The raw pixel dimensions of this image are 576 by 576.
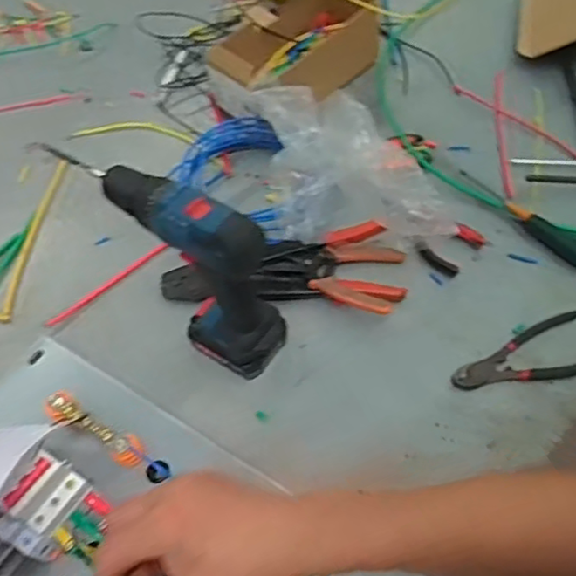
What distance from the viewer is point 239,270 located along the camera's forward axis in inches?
20.72

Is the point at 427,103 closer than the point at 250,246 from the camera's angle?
No

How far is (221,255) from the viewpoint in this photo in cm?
49.8

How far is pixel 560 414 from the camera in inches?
23.33

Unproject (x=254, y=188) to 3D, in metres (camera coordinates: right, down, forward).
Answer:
(-0.041, -0.124, 0.801)

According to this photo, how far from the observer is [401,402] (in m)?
0.62

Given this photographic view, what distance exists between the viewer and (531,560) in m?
0.37

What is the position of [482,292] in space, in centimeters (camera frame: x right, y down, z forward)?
(21.8, 0.5, 68.4)

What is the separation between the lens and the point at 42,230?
77.7 cm

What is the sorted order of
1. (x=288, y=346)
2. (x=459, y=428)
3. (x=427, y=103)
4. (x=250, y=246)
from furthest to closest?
(x=427, y=103) > (x=288, y=346) > (x=459, y=428) > (x=250, y=246)

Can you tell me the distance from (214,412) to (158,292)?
0.539ft

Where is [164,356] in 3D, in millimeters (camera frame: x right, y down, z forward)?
(-128, 72, 658)

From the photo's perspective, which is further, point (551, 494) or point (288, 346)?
point (288, 346)

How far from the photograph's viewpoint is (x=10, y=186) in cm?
81.9

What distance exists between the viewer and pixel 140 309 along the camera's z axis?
2.309ft

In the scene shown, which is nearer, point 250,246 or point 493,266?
point 250,246

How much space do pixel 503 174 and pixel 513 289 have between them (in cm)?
16.0

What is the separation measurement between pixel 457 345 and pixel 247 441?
0.24 m

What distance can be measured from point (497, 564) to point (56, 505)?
367 millimetres

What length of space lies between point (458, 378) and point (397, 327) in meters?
0.09

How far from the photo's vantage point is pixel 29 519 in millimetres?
530

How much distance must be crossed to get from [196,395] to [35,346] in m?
0.19

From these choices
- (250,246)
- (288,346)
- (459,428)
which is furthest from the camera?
(288,346)
